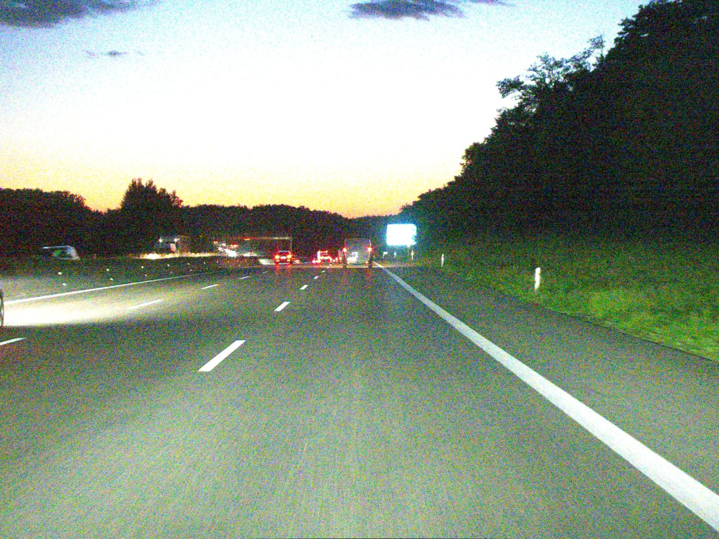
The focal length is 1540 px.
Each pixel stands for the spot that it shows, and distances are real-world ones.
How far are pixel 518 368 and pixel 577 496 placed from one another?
10.0 metres

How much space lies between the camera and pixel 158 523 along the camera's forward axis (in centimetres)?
852

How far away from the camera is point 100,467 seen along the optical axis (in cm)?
1059

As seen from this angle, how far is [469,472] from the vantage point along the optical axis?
10.7 m

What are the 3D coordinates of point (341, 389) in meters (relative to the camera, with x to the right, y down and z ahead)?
(-0.19, 1.28, 16.61)

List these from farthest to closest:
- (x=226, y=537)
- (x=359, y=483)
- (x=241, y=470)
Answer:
(x=241, y=470), (x=359, y=483), (x=226, y=537)

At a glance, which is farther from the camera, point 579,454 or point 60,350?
point 60,350

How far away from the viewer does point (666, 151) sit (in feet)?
192

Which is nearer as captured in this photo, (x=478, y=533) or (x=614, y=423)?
(x=478, y=533)

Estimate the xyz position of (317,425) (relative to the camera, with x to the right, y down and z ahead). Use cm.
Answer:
(-37, 134, 1332)

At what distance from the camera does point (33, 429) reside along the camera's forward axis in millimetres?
12692

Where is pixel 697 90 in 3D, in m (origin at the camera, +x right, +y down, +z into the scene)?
(12.70, -6.68, 57.84)

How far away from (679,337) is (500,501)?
57.9 feet

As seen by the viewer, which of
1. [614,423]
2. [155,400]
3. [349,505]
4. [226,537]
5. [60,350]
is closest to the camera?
[226,537]

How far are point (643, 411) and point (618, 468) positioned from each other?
3.98 metres

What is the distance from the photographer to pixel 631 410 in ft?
48.7

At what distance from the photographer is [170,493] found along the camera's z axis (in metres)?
9.48

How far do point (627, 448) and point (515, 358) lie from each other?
9638mm

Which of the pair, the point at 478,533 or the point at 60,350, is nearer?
the point at 478,533

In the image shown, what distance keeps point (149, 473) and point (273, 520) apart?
188cm

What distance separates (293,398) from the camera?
1550 centimetres

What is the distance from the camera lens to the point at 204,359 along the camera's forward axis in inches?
807

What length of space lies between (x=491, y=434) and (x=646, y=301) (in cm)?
2312
